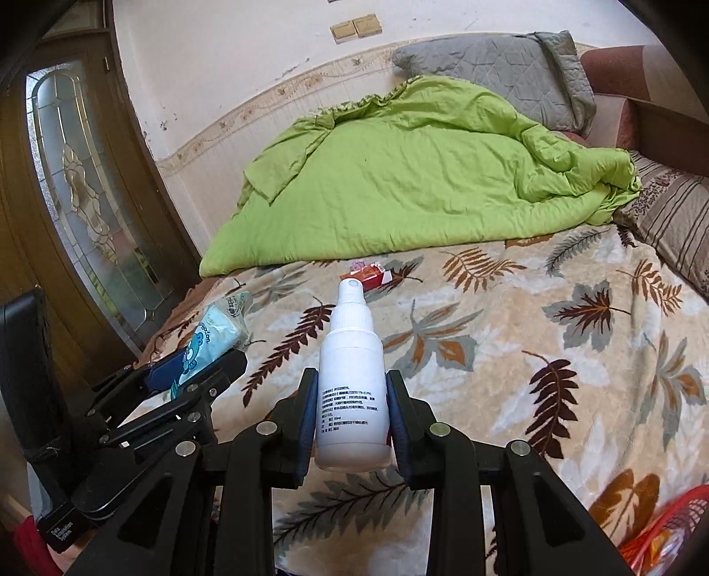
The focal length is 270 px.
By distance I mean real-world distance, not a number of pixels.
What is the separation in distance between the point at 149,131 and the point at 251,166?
73.8cm

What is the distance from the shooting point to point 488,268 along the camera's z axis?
429 millimetres

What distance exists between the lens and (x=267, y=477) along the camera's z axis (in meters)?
0.063

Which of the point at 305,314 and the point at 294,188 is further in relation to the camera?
the point at 294,188

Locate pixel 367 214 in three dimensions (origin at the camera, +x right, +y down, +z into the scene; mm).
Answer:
(41, -213, 605)

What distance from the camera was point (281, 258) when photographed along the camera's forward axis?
68.0cm

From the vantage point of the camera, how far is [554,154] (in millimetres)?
427

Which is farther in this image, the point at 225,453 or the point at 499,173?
the point at 499,173

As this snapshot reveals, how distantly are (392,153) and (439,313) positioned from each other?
0.473 meters

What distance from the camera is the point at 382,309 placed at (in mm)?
438

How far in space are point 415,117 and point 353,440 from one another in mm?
834

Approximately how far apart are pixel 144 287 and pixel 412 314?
108.0 centimetres

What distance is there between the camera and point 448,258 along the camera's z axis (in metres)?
0.499

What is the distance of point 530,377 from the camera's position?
245 mm

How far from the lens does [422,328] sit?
1.227 feet

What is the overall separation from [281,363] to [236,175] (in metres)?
0.975

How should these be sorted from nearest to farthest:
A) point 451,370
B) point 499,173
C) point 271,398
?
point 451,370
point 271,398
point 499,173

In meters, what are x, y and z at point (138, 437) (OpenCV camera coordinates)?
(-0.099, 0.062, 0.088)

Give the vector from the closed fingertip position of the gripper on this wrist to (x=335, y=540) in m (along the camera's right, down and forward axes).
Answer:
(-0.014, 0.178, 0.051)

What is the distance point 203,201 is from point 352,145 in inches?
33.68

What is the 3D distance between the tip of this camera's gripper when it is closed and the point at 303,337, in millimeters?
321

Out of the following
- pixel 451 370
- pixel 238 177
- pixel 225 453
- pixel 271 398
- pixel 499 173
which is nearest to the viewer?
pixel 225 453

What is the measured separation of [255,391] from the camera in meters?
0.363

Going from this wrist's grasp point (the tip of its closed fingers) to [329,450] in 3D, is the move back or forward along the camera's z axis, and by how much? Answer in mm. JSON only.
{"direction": "back", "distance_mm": 45}

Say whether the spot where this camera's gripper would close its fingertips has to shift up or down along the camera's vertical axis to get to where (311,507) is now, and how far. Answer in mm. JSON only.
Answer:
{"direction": "down", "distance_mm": 160}

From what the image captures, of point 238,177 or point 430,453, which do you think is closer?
point 430,453

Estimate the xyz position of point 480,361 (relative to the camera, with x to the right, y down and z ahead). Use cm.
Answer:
(15.3, 6.5, 28.9)
